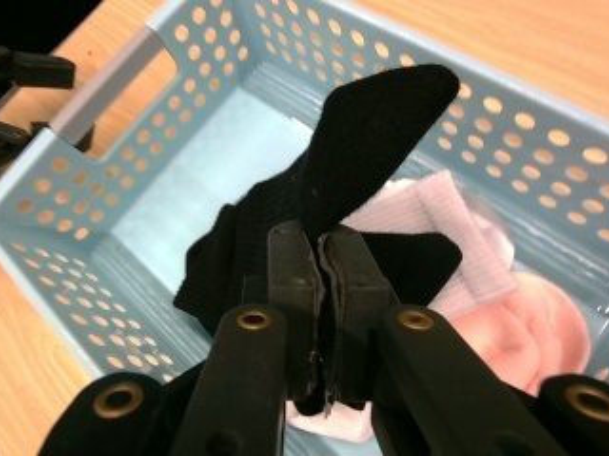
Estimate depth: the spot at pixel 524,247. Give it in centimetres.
approx. 23.2 centimetres
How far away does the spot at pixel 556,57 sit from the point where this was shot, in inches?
approx. 10.6 inches
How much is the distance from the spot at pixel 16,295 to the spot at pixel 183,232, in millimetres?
approx. 133 millimetres
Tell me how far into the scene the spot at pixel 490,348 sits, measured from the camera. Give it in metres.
approx. 0.211 metres
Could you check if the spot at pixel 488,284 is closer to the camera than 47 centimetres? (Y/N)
Y
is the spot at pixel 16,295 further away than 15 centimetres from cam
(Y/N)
Y
